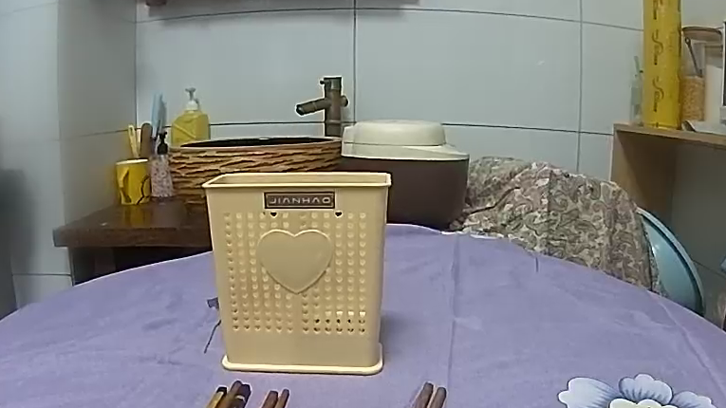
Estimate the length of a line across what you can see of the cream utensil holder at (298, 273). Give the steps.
Actual span ~ 13.0 cm
Edge pixels: (215, 273), (381, 273)
Span in pixels = 381 - 215 = 166 px
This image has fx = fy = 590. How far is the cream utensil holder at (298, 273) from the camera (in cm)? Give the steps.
Depth = focal length * actual span / span in pixels = 590 * 13.0 / 166 = 46.2 cm
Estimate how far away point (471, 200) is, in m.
1.163
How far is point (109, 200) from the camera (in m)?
1.334
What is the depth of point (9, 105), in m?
1.072
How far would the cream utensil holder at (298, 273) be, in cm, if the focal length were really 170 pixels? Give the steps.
Depth = focal length * actual span / span in pixels = 170 * 13.0 / 166 = 13.3 cm
